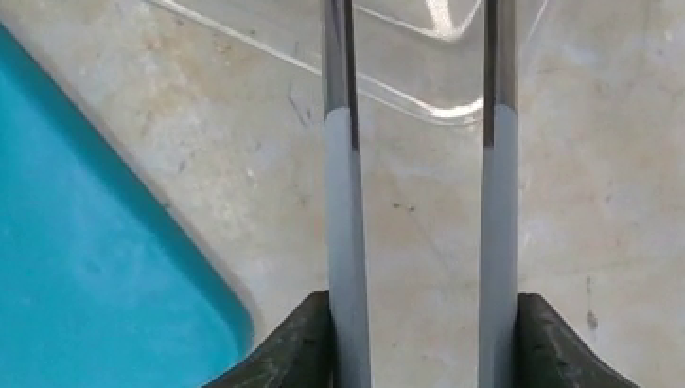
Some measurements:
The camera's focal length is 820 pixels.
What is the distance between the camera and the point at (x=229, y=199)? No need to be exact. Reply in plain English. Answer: It's roughly 30 cm from the lens.
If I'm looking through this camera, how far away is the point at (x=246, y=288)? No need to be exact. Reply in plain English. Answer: Roughly 32 cm from the viewpoint.
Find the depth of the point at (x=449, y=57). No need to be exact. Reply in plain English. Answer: Roughly 26 cm.
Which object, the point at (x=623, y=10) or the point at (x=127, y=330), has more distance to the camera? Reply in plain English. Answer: Farther: the point at (x=127, y=330)
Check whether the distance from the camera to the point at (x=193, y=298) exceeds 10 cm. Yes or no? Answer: Yes
